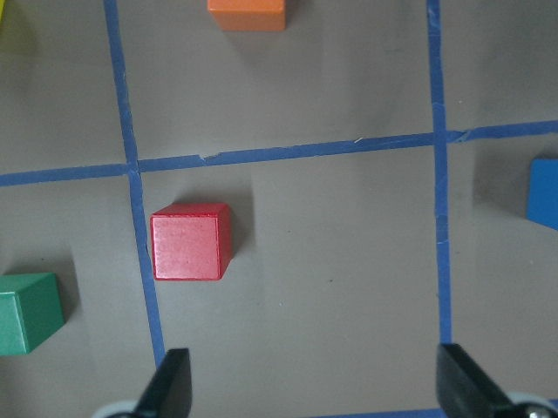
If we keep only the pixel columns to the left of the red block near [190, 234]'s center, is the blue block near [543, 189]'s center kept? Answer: no
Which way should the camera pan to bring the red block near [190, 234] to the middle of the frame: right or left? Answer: left
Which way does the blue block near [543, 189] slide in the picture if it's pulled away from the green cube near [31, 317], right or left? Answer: right
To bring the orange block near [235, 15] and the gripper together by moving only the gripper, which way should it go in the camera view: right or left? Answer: left
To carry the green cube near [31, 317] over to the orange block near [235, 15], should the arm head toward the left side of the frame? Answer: no
